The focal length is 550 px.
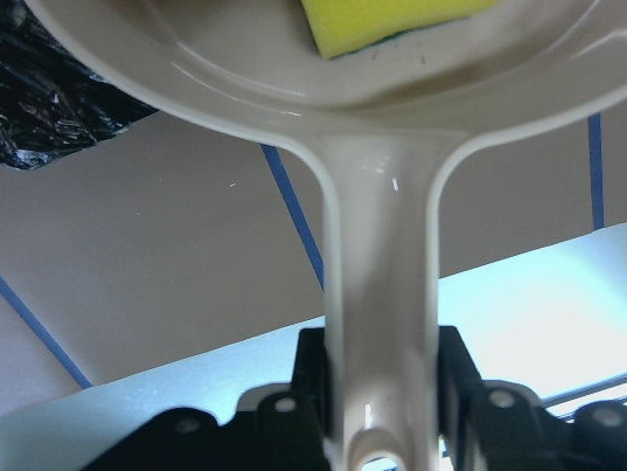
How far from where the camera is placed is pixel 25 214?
403 mm

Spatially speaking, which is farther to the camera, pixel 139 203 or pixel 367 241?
pixel 139 203

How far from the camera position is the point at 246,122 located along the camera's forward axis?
0.16 meters

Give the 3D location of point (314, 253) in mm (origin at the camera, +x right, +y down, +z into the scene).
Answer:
(1, 14, 444)

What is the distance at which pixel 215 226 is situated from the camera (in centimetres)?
42.2

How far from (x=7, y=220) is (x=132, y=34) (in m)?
0.29

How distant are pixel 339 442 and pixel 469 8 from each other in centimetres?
14.7

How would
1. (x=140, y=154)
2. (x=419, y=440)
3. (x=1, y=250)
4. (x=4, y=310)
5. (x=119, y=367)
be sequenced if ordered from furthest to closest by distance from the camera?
(x=119, y=367) → (x=4, y=310) → (x=1, y=250) → (x=140, y=154) → (x=419, y=440)

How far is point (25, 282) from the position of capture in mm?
436

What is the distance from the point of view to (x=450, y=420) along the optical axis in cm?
13.1

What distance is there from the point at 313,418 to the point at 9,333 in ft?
1.43

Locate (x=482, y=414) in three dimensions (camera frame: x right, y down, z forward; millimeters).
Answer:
(33, 35, 106)

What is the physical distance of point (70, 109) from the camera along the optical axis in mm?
265

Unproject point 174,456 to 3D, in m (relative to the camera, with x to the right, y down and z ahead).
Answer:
(-0.025, 0.039, 0.099)

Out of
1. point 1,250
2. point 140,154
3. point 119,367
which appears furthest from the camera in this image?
point 119,367

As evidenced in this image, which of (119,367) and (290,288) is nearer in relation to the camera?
(290,288)

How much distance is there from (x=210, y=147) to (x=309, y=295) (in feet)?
0.50

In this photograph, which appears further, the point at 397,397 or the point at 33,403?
the point at 33,403

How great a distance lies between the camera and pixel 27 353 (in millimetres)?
476

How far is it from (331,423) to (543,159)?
0.34m

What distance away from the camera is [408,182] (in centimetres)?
14.5

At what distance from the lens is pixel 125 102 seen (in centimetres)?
26.6

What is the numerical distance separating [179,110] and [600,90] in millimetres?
118
